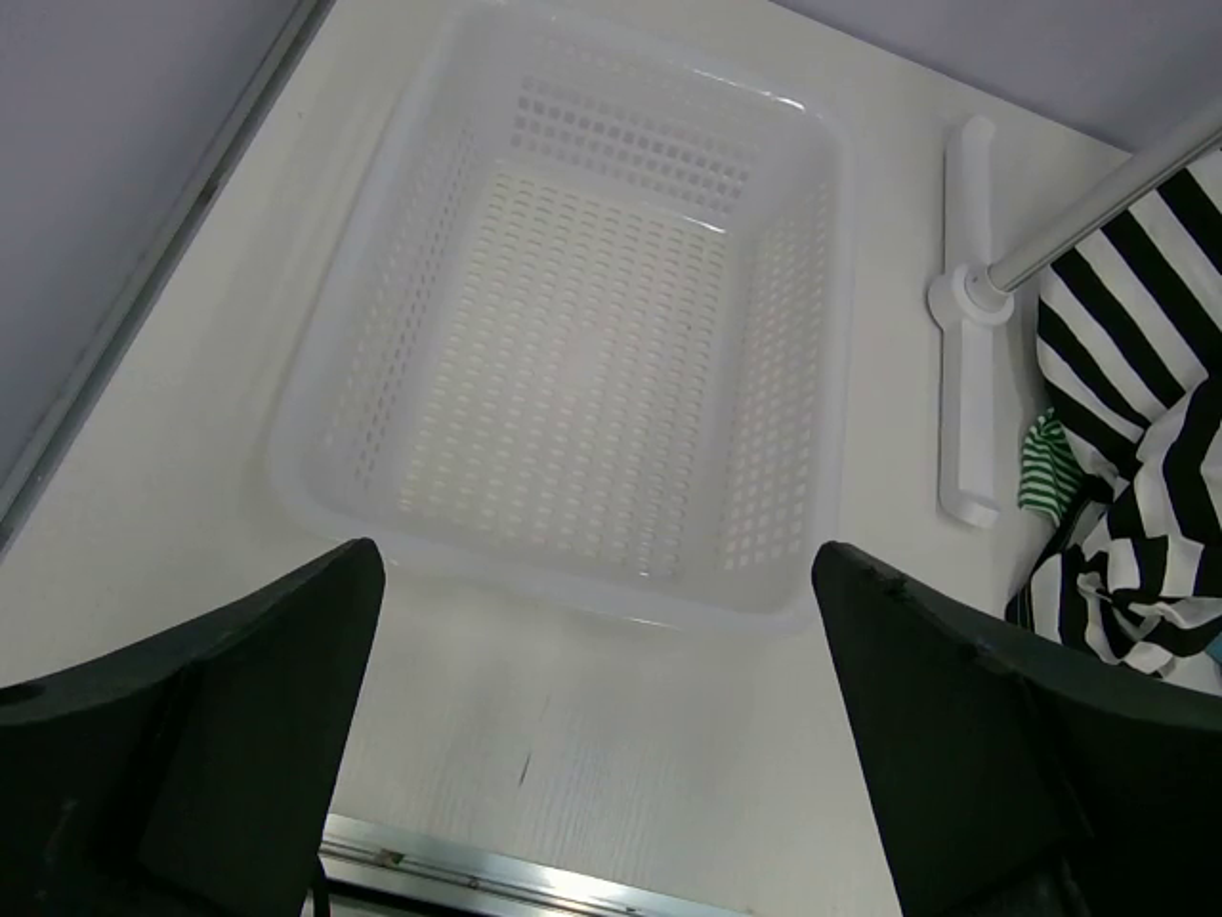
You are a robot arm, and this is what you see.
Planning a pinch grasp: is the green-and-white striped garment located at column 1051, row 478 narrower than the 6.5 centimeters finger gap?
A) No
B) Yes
B
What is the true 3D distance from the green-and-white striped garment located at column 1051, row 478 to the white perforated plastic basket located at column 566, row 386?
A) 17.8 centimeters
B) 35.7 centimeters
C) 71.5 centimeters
B
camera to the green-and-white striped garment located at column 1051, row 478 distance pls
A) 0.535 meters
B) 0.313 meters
A
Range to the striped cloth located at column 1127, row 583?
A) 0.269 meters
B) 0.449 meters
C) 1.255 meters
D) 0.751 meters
B
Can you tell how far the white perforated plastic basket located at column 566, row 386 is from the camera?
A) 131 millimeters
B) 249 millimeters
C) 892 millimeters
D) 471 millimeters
D
